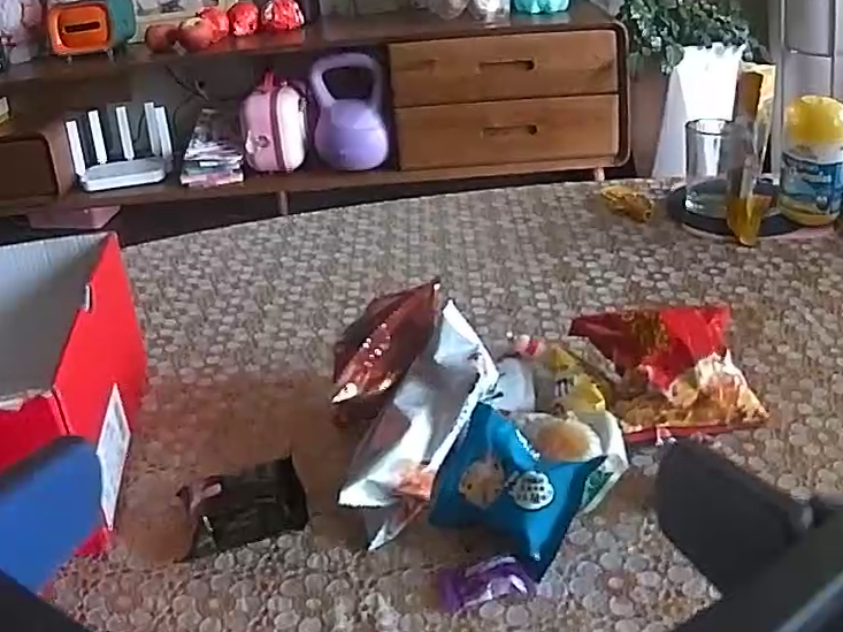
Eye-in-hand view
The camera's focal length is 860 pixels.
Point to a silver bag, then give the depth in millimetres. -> <421, 428>, 429mm
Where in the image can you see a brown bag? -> <386, 348>
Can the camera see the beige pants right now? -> nope
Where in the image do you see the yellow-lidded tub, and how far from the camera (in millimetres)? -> <814, 164>, 686mm
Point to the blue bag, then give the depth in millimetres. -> <513, 486>, 397mm
